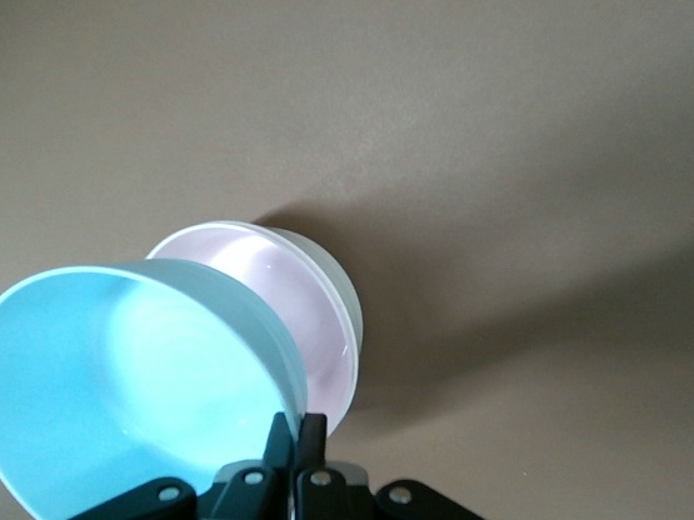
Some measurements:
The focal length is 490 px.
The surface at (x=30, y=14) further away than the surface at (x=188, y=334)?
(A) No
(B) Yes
B

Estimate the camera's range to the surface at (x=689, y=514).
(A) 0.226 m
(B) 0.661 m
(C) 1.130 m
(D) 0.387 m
A

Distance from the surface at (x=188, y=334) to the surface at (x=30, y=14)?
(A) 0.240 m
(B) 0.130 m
A

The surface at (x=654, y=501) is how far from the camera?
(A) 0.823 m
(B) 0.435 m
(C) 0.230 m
C

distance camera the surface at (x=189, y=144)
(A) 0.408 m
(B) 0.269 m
B

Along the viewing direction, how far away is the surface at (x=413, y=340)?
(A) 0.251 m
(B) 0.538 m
A

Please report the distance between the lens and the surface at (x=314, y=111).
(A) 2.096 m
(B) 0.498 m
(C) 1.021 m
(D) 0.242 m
D

